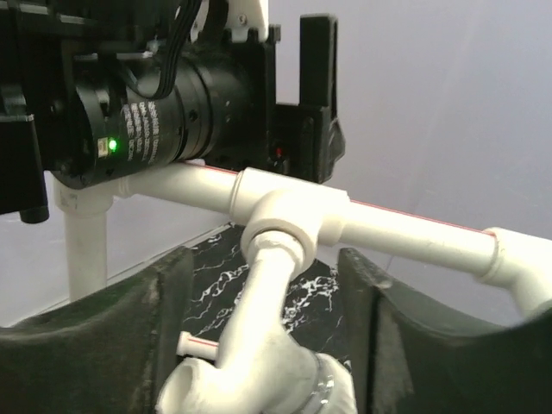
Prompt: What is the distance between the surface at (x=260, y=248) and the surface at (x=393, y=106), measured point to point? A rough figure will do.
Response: 58cm.

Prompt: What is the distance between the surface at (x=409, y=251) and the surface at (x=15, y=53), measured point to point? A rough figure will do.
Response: 20cm.

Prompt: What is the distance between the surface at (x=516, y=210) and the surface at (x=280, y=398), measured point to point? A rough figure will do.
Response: 62cm.

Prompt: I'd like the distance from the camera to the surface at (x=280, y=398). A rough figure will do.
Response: 13cm.

